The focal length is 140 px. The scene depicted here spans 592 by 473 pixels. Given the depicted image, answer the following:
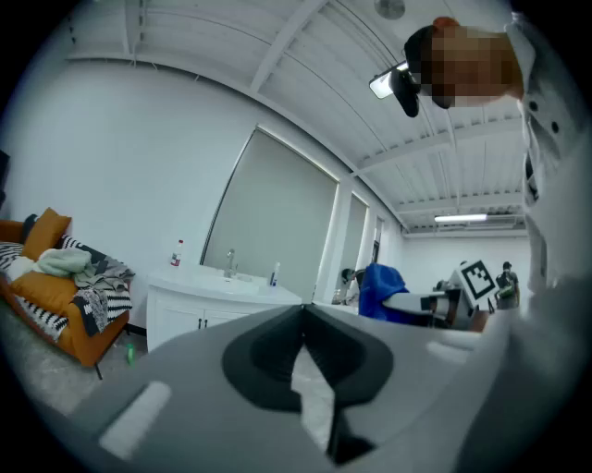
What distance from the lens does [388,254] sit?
3079 millimetres

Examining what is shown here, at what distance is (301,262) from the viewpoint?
183.7 centimetres

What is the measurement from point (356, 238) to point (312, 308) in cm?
266.9

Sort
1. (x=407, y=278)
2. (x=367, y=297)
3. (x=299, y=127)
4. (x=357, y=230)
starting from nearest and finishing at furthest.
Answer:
(x=367, y=297) < (x=299, y=127) < (x=357, y=230) < (x=407, y=278)

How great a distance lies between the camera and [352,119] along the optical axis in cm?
142.0

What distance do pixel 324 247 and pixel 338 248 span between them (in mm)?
210

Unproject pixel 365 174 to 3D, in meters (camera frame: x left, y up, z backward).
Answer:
(-1.175, 1.090, -2.196)

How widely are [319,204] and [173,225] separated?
1795 millimetres

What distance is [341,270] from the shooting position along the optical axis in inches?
89.77

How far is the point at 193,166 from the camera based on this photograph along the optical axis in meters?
1.019

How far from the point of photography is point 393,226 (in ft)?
10.841

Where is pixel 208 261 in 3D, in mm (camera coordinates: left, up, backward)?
(889, -256, -1223)

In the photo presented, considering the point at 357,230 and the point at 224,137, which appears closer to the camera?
the point at 224,137

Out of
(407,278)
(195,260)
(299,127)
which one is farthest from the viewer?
(407,278)

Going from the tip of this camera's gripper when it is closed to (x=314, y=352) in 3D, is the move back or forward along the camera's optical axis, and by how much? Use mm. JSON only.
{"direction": "back", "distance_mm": 24}

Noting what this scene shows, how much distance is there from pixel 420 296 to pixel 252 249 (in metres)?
1.489

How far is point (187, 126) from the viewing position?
0.933 meters

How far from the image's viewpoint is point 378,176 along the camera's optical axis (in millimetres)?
2303

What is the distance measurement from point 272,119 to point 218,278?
1.913 metres

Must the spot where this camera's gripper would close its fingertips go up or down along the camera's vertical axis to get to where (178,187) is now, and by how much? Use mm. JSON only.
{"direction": "up", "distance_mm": 479}

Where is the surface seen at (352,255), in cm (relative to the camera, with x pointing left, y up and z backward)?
(-99.7, -36.1, -246.5)

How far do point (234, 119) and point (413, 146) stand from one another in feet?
7.466

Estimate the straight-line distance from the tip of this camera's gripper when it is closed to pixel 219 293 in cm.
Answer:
79.3

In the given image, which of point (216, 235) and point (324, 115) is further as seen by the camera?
point (324, 115)

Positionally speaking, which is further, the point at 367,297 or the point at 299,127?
the point at 299,127

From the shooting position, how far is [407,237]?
141.18 inches

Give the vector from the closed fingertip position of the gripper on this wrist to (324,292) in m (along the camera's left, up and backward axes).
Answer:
(-0.348, -0.742, -1.752)
